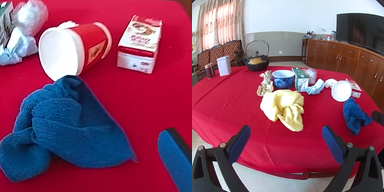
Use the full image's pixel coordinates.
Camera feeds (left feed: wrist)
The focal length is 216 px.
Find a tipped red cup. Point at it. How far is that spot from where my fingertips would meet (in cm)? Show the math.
Where the fingertips would meet: pixel (69, 126), depth ≈ 12.9 cm
Tipped red cup: pixel (76, 49), depth ≈ 23.7 cm
Ahead = object depth - fingertip depth = 23.7 - 12.9 = 10.8 cm
Right of the fingertips ≈ 0.8 cm
Down from the fingertips ≈ -5.5 cm
Total distance = √(ahead² + right² + down²) = √(10.8² + 0.8² + (-5.5)²) = 12.1 cm
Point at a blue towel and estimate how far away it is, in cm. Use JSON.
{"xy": [65, 133], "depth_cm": 17.2}
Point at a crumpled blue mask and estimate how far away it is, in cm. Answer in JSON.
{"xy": [13, 49], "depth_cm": 30.2}
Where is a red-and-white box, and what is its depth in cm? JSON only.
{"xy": [141, 46], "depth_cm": 27.1}
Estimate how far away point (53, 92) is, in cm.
20.7
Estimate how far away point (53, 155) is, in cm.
17.9
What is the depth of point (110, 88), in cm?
26.0
